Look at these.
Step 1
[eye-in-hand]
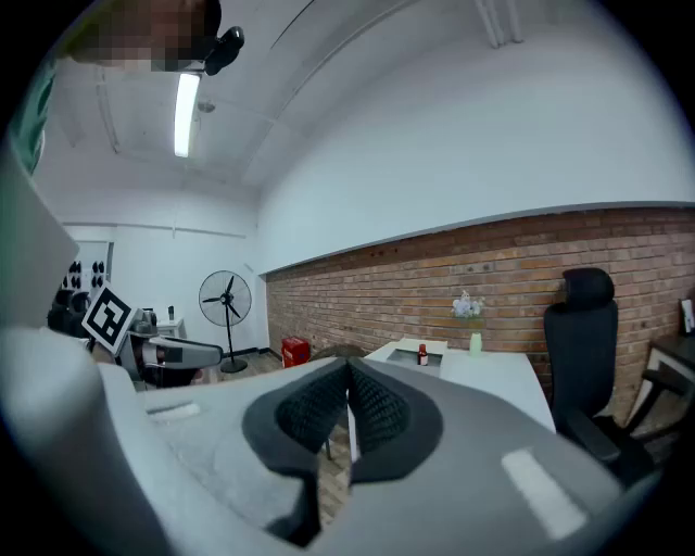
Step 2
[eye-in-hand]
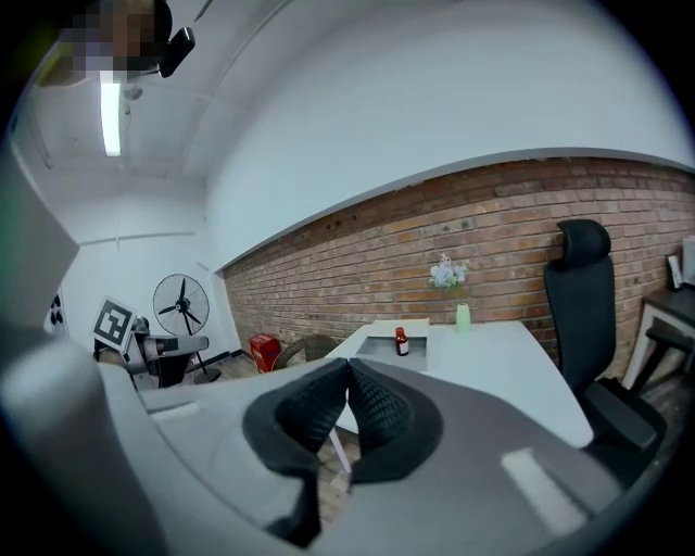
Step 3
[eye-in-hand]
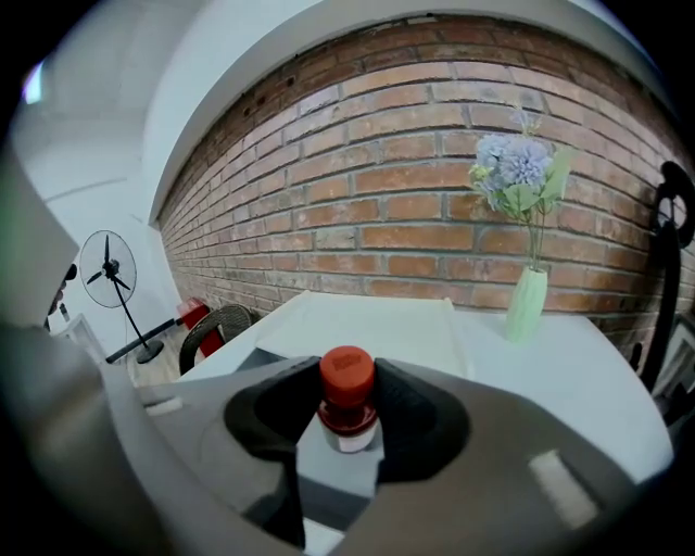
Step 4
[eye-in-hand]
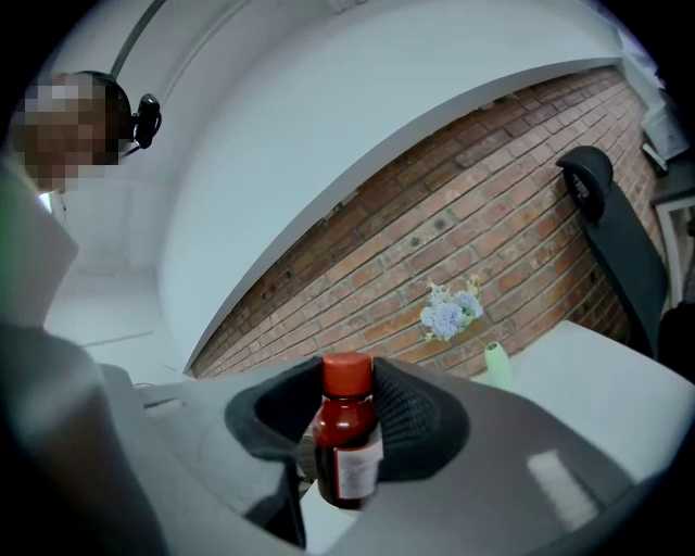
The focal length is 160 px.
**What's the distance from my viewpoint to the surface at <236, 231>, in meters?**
0.55 m

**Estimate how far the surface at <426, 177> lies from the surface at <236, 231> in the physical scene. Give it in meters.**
0.68 m

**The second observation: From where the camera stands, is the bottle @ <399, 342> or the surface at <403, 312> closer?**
The bottle @ <399, 342>

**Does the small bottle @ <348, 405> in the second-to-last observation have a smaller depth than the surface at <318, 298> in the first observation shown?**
Yes

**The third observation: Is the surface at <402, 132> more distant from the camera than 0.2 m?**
Yes

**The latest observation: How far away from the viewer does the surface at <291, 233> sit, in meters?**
0.50 m

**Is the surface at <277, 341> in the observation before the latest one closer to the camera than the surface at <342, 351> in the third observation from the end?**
Yes

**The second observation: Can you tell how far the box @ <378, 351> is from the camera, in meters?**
0.62 m

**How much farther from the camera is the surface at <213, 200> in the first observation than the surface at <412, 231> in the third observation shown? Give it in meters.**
1.94 m

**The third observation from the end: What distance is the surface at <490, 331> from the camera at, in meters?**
0.54 m

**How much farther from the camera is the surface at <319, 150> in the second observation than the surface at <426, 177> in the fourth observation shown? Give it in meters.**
0.36 m

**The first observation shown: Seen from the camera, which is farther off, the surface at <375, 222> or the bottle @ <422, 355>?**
The surface at <375, 222>

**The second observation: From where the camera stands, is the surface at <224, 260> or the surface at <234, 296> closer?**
The surface at <224, 260>

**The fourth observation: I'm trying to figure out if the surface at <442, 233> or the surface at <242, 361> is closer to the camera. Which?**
The surface at <442, 233>

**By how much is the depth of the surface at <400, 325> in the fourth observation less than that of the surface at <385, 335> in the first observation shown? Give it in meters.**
0.67 m

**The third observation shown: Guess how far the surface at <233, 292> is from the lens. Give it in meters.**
0.73 m

